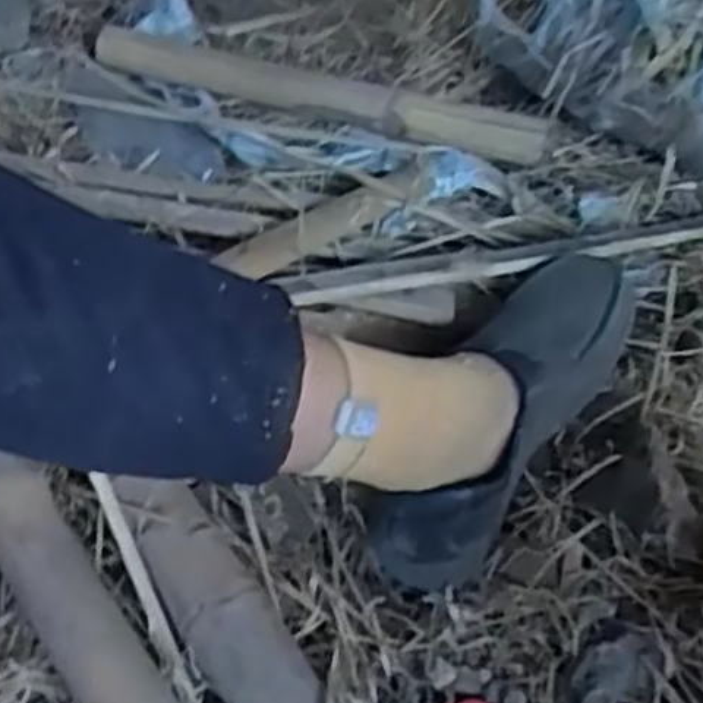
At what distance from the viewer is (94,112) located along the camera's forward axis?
0.866m

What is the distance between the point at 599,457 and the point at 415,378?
16.1 centimetres

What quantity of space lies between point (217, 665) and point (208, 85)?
22.74 inches

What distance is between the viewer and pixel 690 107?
840 mm

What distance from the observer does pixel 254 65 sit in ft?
3.087

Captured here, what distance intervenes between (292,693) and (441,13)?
634mm

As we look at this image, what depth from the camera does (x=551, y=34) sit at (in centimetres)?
88.6

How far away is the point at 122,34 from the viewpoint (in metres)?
0.990

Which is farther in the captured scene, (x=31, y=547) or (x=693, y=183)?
(x=693, y=183)

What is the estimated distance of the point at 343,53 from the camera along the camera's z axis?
0.993m

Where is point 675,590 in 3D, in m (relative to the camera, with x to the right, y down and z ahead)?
(0.200, 0.146, 0.665)

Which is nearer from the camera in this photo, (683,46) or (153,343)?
(153,343)

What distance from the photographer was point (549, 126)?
87.9 cm

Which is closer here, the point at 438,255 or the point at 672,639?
the point at 672,639

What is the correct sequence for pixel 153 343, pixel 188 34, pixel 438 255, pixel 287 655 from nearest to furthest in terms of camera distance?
pixel 153 343
pixel 287 655
pixel 438 255
pixel 188 34

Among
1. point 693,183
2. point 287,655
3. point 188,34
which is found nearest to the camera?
point 287,655

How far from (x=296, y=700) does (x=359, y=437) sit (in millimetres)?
145

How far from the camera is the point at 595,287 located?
2.404 ft

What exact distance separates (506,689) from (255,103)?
0.559m

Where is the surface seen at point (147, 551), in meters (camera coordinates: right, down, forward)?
(-0.123, 0.119, 0.610)

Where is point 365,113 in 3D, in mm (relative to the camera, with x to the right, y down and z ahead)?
(13, -215, 897)

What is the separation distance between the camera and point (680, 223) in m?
0.819

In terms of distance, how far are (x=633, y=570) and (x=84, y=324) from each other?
1.315 ft
